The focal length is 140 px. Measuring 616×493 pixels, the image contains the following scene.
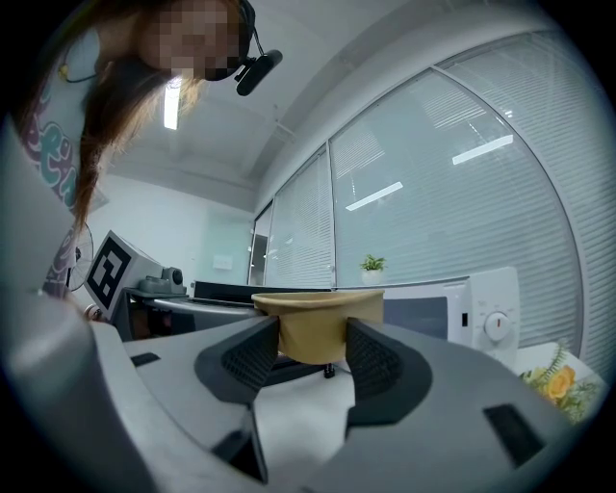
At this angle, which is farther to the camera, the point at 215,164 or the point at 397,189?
the point at 215,164

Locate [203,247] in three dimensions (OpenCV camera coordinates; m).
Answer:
(-1.691, 0.026, 2.006)

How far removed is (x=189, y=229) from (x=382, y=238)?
2624 millimetres

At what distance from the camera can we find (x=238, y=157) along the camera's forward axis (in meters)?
2.369

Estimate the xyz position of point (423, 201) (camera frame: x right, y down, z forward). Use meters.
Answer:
(0.469, -0.186, 0.501)

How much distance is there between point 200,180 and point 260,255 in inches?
71.58

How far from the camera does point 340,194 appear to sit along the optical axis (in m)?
0.922

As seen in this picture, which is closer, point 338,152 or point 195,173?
point 338,152

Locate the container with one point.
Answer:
(318, 328)

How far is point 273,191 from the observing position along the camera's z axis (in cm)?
198.8

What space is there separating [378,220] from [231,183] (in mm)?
2880

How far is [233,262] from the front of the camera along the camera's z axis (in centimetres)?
223.8

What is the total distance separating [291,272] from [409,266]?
90.1 cm

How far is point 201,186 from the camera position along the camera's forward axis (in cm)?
217.2

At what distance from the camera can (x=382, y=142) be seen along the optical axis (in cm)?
70.5

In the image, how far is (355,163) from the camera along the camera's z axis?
85.6 cm

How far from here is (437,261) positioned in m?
0.425
